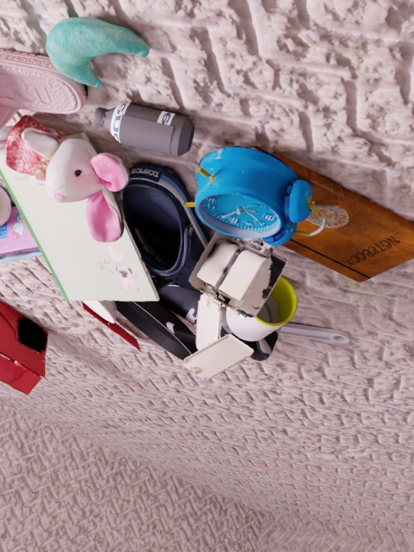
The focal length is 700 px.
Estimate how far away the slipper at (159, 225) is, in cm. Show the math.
Edges: (133, 165), (192, 288)
Actual size across the view: about 18.6 cm
Size in pixels = sqrt((192 - 133)^2 + (288 - 165)^2) = 136 px
Depth = focal length * actual size / size in pixels = 700 * 18.6 / 136 = 95.7 cm
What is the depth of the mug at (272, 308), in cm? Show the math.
Edges: (229, 331), (296, 291)
Actual size across the view: about 12.0 cm
Size in pixels = sqrt((296 - 229)^2 + (331 - 291)^2) = 78 px
Depth = focal length * actual size / size in pixels = 700 * 12.0 / 78 = 107.7 cm
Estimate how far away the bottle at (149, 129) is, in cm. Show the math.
Edges: (93, 115), (193, 138)
Actual size across the view: about 11.2 cm
Size in pixels = sqrt((193 - 93)^2 + (138 - 115)^2) = 103 px
Depth = focal length * actual size / size in pixels = 700 * 11.2 / 103 = 76.1 cm
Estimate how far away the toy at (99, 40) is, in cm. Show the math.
Edges: (53, 26), (148, 55)
Actual size across the view: about 9.8 cm
Size in pixels = sqrt((148 - 53)^2 + (55 - 26)^2) = 99 px
Depth = focal length * actual size / size in pixels = 700 * 9.8 / 99 = 69.3 cm
